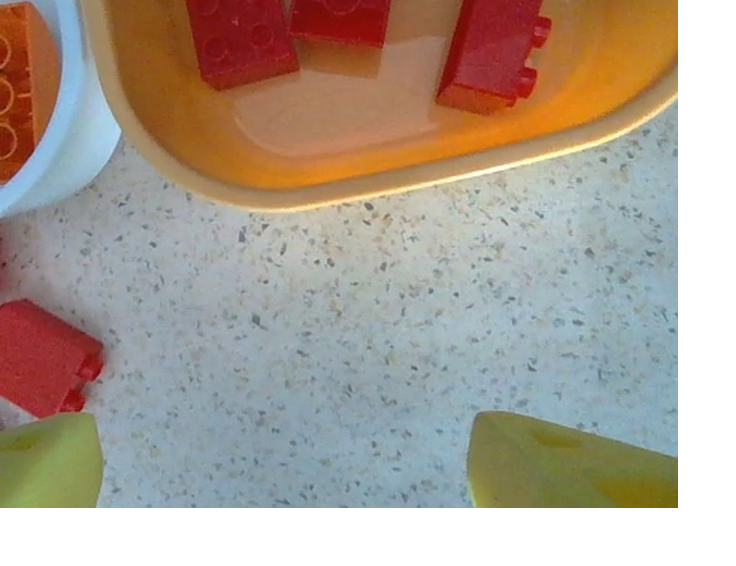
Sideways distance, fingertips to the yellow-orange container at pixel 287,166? right by 0.003 meters
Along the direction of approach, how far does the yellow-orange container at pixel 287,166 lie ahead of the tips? 0.129 meters
